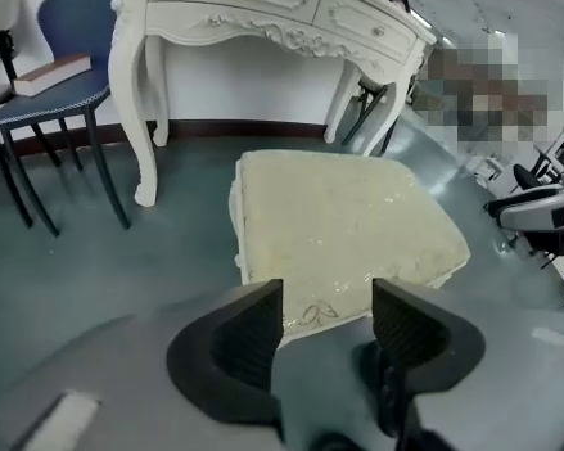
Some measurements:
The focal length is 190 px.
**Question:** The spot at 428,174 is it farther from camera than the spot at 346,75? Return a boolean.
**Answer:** true

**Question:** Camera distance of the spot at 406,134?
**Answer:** 167 cm

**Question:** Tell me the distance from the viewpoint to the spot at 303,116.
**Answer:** 101 cm

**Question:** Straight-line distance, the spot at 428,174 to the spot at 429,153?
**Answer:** 53 cm

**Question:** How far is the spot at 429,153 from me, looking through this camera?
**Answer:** 151 cm

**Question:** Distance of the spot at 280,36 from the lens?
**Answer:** 35 cm

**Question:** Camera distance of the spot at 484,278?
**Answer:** 72 cm

